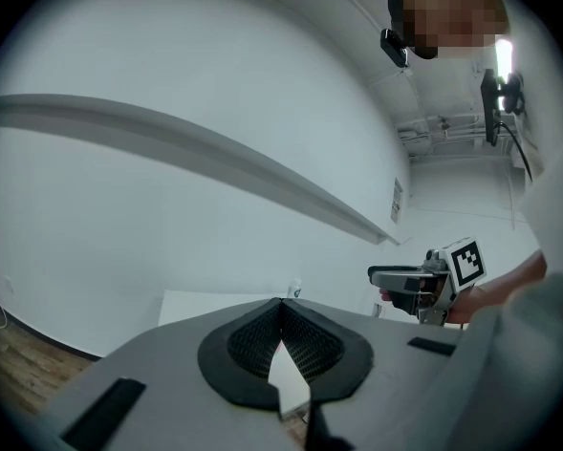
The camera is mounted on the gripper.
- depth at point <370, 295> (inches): 74.5
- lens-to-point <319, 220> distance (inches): 43.1
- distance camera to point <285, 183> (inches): 35.4
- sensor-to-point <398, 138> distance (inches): 67.2
